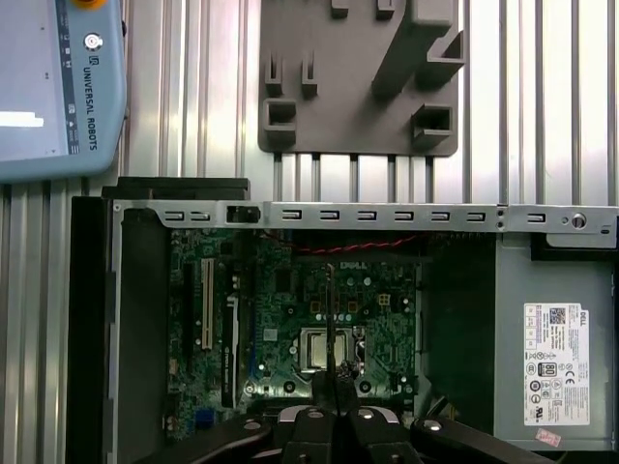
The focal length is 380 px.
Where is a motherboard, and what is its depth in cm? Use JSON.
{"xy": [248, 324], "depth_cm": 33.6}
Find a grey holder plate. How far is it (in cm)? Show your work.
Location: (358, 72)
Endpoints: (261, 74), (456, 78)
Apparent span = √((456 - 261)² + (78 - 74)²) = 195 px
True span ≈ 20.2 cm
Distance = focal length × true span / apparent span = 380 × 20.2 / 195 = 39.4 cm
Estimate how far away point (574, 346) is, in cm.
24.2
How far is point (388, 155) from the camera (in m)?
0.398
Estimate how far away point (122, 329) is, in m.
0.233
